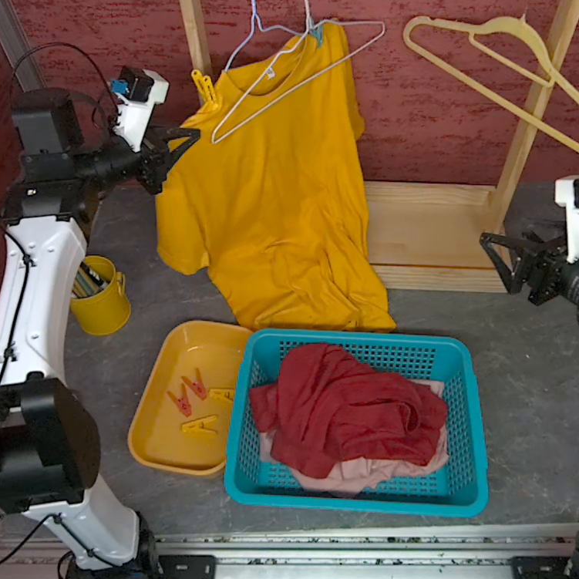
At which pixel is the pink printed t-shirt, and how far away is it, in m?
(358, 476), 0.803 m
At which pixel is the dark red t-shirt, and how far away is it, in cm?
(325, 412), 76.5 cm
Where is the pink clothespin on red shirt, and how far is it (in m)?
(199, 387), 0.924 m
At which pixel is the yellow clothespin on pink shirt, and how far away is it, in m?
(198, 424), 0.885 m
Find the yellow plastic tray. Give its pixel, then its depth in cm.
(181, 425), 88.1 cm
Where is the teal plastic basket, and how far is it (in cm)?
(451, 488), 82.5 cm
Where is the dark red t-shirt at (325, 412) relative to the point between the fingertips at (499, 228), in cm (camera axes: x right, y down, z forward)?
-21.8, 25.1, 6.8
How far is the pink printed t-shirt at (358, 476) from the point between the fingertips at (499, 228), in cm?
40.6
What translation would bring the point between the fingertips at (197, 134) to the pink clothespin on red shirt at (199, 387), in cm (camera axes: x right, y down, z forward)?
-3.6, 38.6, 16.7
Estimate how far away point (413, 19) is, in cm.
91.9
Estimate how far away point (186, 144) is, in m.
0.747
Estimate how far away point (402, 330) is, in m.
1.023
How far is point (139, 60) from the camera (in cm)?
101.1
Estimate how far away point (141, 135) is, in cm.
66.4
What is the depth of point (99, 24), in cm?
96.6
